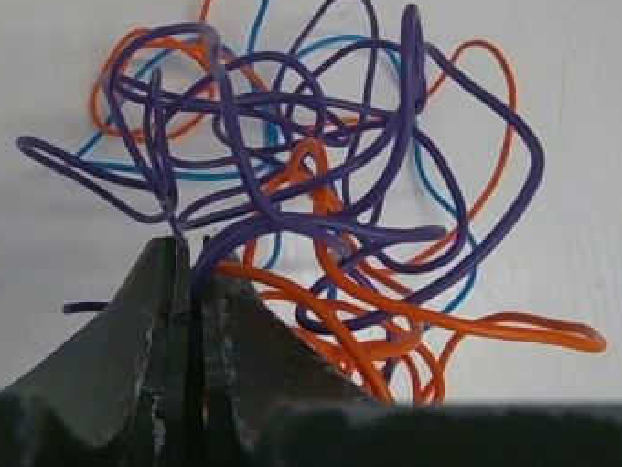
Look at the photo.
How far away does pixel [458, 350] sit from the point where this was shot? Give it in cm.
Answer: Around 26.3cm.
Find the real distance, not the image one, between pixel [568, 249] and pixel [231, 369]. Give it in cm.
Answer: Around 20.9cm.
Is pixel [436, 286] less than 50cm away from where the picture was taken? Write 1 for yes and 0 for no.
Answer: 1
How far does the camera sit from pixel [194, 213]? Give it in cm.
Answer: Around 24.6cm.
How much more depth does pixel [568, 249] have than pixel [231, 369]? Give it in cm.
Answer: Around 18.8cm.
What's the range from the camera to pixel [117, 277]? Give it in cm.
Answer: Around 23.9cm.
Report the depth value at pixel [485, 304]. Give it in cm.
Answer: Around 26.7cm.
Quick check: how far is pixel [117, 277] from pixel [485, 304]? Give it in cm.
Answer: Around 11.7cm.
